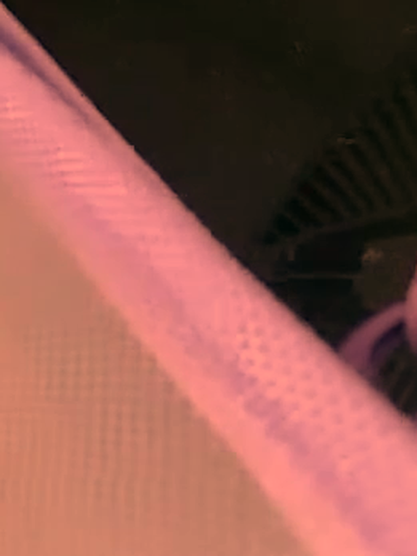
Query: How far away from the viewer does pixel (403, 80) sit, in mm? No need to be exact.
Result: Around 75 millimetres.
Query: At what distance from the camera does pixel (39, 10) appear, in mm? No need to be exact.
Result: Around 228 millimetres.
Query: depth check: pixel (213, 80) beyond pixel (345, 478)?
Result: Yes.
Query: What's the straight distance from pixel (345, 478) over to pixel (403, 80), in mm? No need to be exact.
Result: Around 41 millimetres.
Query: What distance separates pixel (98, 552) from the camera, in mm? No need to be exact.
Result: Around 162 millimetres.
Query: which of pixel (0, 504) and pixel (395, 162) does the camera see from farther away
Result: Pixel (0, 504).
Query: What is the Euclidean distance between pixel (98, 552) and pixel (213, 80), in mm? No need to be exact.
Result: Around 155 millimetres.
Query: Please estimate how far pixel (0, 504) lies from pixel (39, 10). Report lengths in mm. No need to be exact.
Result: Around 150 millimetres.
